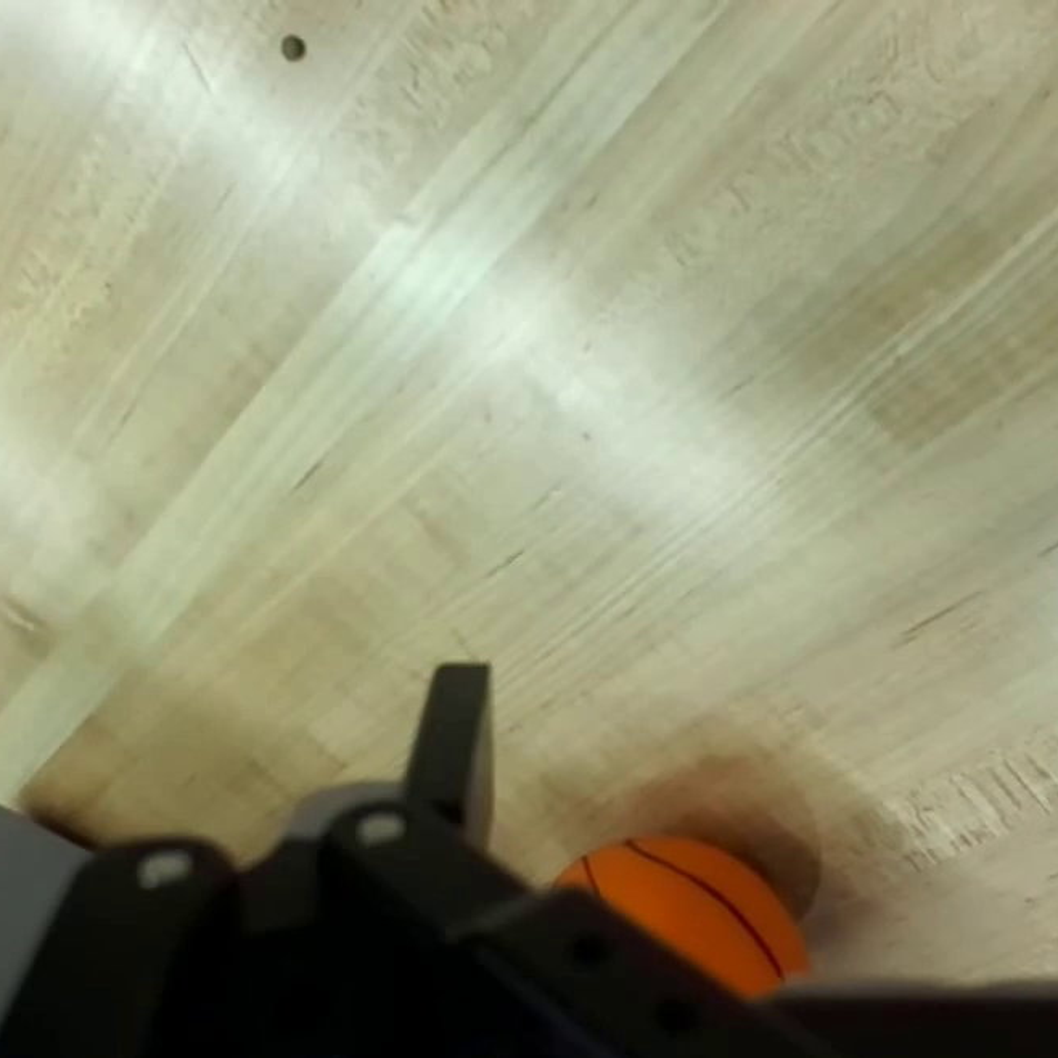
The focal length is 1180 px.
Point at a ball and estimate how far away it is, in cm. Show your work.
Pixel: (690, 904)
Edges: (606, 845), (807, 966)
Size in the image = √((807 − 606)² + (966 − 845)²) = 235 px
Actual size ≈ 6.7 cm
Depth = focal length × actual size ÷ size in the image = 1180 × 6.7 ÷ 235 = 33.6 cm
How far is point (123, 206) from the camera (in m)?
0.33
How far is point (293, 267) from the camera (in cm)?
32.3
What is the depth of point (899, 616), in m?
0.31
